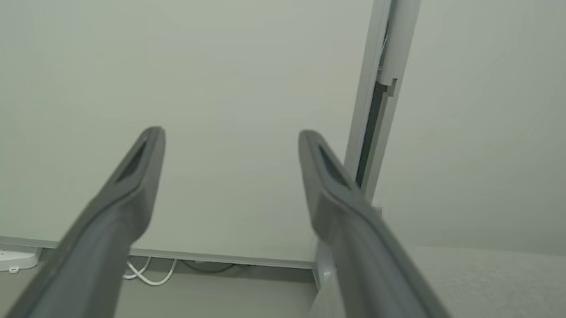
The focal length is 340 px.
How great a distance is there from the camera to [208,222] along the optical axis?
0.735 meters

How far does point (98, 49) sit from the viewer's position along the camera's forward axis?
55.6 centimetres

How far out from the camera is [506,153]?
2.347 ft

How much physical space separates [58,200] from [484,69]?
87.5cm

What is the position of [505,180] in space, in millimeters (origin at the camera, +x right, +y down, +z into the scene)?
(441, 41, 743)

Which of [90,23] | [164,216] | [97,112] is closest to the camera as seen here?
[90,23]

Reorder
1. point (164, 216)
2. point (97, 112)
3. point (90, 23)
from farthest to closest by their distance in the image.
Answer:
point (164, 216) → point (97, 112) → point (90, 23)

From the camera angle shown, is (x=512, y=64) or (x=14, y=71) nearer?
(x=14, y=71)

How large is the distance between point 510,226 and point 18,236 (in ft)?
3.552

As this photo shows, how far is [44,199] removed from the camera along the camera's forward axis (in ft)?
2.227

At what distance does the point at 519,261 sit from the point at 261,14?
0.495 m

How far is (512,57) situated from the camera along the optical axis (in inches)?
24.82

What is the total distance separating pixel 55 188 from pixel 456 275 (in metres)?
0.719

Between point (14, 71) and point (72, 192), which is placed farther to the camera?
point (72, 192)

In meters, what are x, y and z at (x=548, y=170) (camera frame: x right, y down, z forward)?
(0.524, 0.020, 0.739)

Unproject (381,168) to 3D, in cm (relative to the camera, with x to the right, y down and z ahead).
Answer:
(19.2, 1.7, 71.1)

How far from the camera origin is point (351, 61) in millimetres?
612

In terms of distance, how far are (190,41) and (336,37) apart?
10.13 inches

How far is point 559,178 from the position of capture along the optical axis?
29.53 inches

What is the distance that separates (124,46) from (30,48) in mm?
178

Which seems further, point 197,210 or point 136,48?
point 197,210

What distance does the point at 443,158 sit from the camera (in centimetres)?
71.0

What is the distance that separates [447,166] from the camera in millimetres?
719
